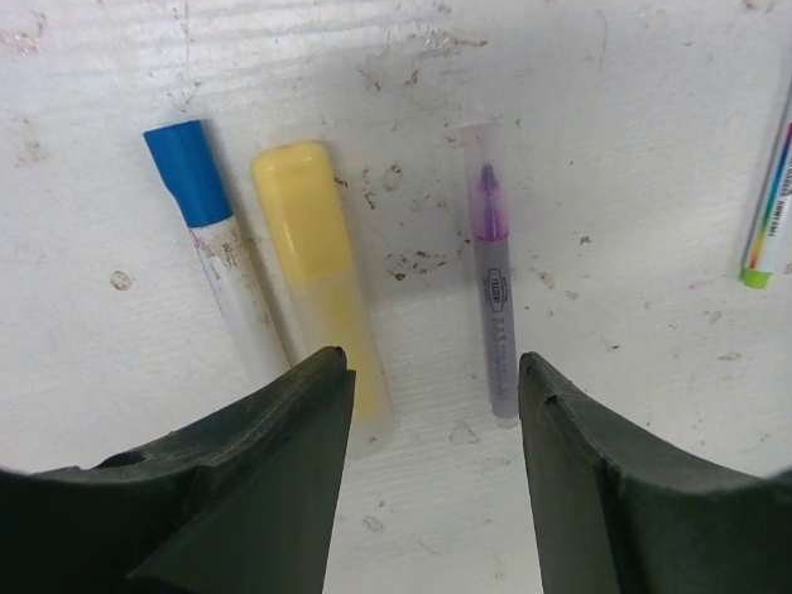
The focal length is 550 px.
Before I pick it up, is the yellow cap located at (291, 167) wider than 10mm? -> Yes.
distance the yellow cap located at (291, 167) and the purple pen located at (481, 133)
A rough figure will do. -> About 65mm, straight-line.
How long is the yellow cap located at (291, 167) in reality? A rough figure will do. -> around 43mm
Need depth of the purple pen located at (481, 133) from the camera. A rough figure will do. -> 187mm from the camera.
